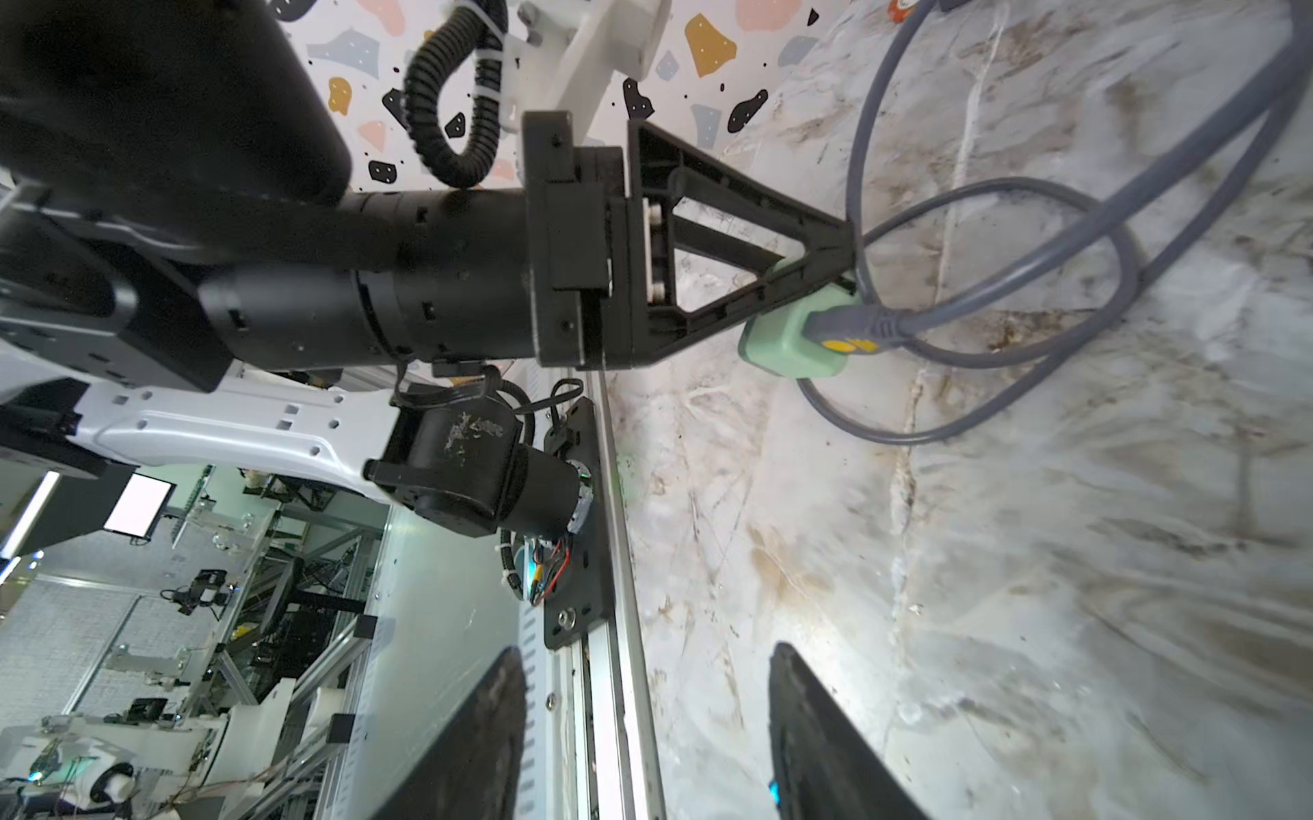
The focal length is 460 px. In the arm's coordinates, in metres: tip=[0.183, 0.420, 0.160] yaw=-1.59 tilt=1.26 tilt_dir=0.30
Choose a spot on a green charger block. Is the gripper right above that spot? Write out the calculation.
Green charger block: at (773, 346)
Spot straight below the gripper: (910, 730)
Gap right in the image ≈ 0.026 m, ignoring height (the point only appears left of the landing spot because of the viewpoint)
Gap up in the image ≈ 0.094 m
Image right, in the arm's axes = (cos(yaw), sin(yaw)) = (cos(-1.59), sin(-1.59)) = (-0.019, -1.000)
Image up, in the arm's axes = (-sin(yaw), cos(yaw)) = (1.000, -0.019)
Move = gap right * image right + gap up * image up = 0.026 * (-0.019, -1.000) + 0.094 * (1.000, -0.019) = (0.094, -0.028) m
Target = tip + move = (0.183, 0.420) + (0.094, -0.028) = (0.277, 0.392) m
Length of the move = sqrt(0.094^2 + (-0.028)^2) = 0.098 m
Lined up (within 0.02 m)? 0.098 >= 0.02, so no
